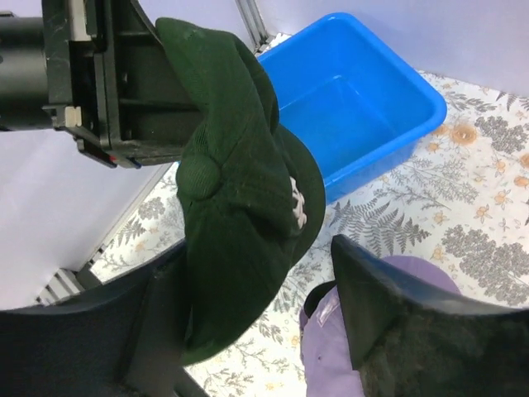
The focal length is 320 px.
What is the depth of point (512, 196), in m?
0.492
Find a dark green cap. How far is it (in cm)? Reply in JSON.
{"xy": [250, 182], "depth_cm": 11.3}
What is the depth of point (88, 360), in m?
0.060
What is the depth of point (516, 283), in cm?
44.7
